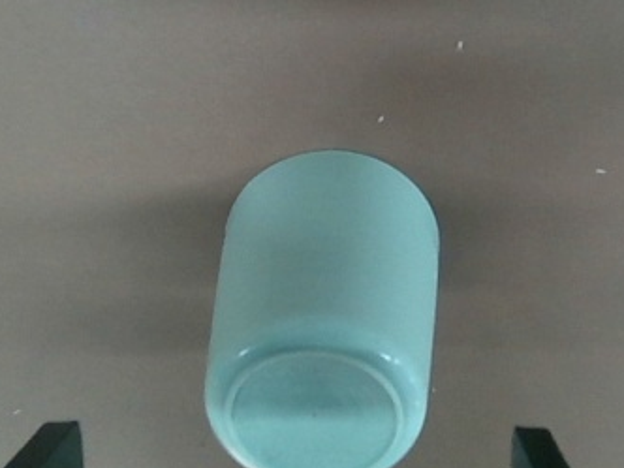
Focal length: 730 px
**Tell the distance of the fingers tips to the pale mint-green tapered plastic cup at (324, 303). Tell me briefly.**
The pale mint-green tapered plastic cup at (324, 303) sits 3.3 centimetres from the gripper's fingertips.

